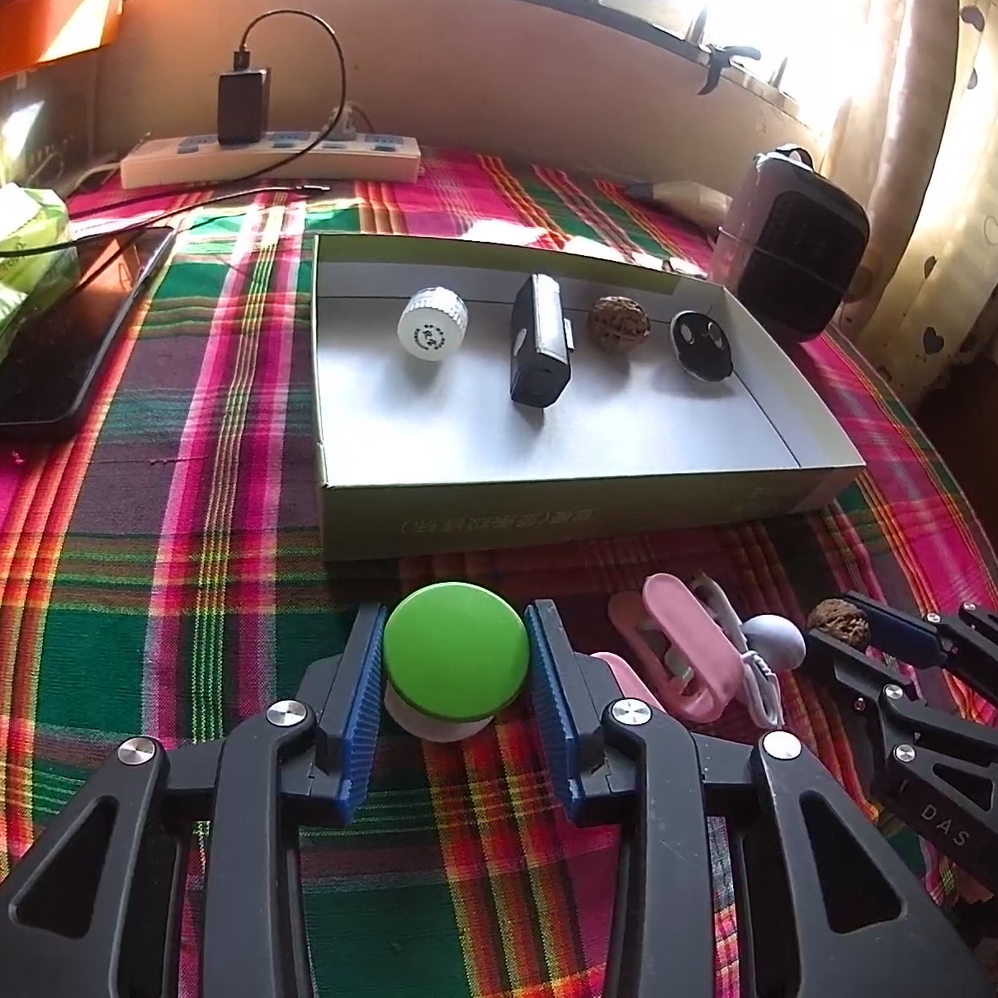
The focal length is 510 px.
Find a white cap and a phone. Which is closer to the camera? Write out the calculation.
White cap: at (430, 324), depth ~ 19.6 cm
Phone: at (44, 364), depth ~ 16.0 cm
Compare the depths: 16.0 < 19.6
Closer: phone
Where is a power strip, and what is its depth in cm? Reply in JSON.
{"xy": [268, 153], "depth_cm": 31.6}
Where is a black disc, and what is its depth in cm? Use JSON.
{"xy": [701, 342], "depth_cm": 24.6}
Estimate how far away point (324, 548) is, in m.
0.138
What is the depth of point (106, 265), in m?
0.211
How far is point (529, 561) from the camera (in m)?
0.161
